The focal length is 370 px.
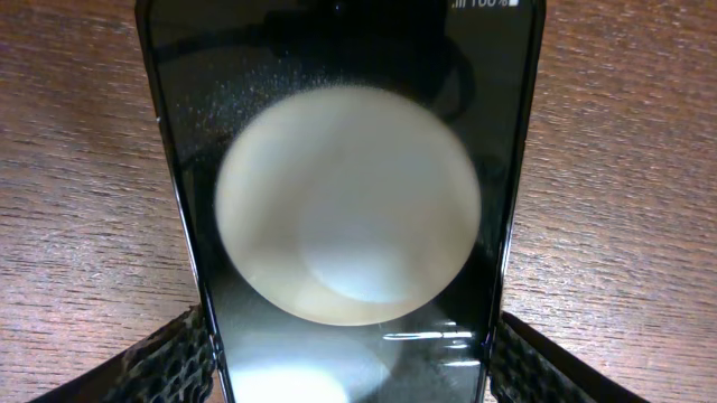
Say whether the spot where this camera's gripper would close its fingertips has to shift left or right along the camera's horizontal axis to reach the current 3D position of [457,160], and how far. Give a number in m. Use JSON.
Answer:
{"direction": "right", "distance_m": 0.021}

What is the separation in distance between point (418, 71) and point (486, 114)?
0.052ft

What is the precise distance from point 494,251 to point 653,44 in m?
0.053

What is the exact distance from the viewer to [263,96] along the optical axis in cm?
7.0

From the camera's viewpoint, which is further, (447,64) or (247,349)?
(247,349)

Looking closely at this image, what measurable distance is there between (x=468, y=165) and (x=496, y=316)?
4.1 centimetres

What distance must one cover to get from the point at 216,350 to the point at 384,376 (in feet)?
0.145

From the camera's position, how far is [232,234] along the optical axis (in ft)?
0.261

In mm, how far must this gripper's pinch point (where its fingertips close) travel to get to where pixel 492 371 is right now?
38

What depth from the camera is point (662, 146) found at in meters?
0.081

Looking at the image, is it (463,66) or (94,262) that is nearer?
(463,66)

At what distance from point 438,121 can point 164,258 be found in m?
0.074

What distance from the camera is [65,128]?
0.260ft

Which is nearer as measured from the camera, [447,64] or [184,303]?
[447,64]

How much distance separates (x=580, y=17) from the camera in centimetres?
7.2

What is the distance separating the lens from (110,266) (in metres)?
0.092

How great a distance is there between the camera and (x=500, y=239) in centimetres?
8.2

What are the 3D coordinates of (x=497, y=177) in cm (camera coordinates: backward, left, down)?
(-7.6, -2.9, -0.5)

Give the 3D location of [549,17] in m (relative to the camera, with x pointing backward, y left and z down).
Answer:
(-0.072, -0.038, -0.037)

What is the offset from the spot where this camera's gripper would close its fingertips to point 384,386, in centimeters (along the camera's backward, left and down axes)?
(-0.2, -0.8, 1.6)

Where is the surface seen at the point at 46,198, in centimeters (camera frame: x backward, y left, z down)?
(-8.5, 7.4, -0.1)

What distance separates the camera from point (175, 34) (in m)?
0.068

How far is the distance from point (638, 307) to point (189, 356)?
11.4 centimetres

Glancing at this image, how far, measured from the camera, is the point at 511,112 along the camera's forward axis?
7.1cm

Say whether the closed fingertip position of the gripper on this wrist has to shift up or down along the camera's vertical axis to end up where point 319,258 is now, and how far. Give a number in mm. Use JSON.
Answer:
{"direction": "up", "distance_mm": 21}
